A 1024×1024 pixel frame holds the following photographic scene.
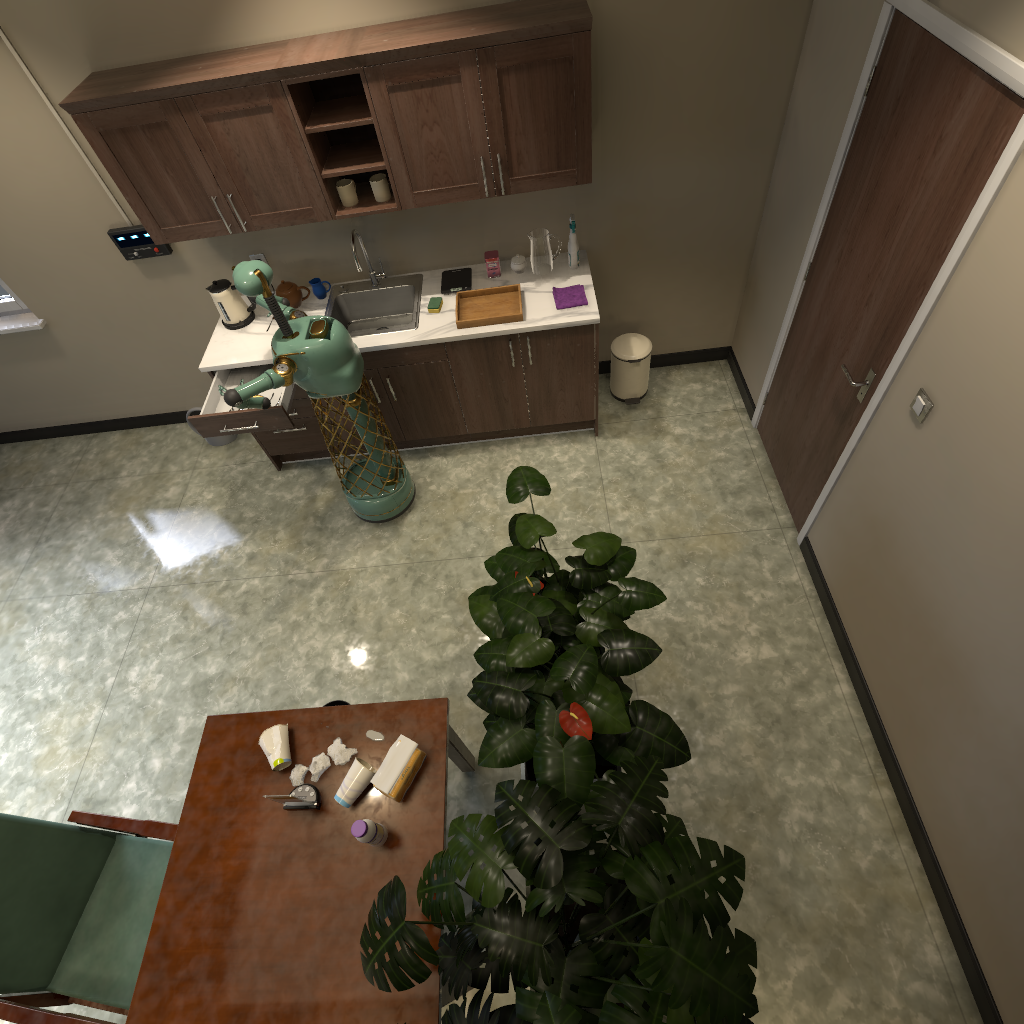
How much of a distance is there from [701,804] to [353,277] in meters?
3.21

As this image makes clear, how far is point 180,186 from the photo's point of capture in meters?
2.54

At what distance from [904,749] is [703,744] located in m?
0.75

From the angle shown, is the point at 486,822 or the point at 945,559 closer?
the point at 486,822

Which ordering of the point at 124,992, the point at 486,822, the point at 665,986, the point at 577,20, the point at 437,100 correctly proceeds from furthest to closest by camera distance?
1. the point at 437,100
2. the point at 577,20
3. the point at 124,992
4. the point at 486,822
5. the point at 665,986

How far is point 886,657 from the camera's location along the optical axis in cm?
229.9

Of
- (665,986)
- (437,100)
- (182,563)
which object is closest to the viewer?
(665,986)

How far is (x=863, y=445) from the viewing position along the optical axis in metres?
2.31

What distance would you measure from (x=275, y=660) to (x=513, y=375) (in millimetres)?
1982

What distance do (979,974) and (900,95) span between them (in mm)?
2935

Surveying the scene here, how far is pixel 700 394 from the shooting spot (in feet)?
12.14

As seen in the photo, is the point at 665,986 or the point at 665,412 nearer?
the point at 665,986

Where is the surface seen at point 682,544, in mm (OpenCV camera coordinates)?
(921, 176, 3084)

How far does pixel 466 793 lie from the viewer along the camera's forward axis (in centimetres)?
250.3

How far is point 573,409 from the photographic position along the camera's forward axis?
3.40 meters

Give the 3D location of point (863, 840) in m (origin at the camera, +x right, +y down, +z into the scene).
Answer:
(1.376, 1.286, 2.235)

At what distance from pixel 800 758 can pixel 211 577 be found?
3185 millimetres

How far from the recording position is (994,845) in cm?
179.3

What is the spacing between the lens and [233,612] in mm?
3177

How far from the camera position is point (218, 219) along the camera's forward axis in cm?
266.9

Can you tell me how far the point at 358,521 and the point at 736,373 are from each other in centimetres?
257.4

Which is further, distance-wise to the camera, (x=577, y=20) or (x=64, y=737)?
(x=64, y=737)

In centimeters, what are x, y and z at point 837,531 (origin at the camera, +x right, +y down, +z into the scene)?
(148.1, 8.9, 259.8)
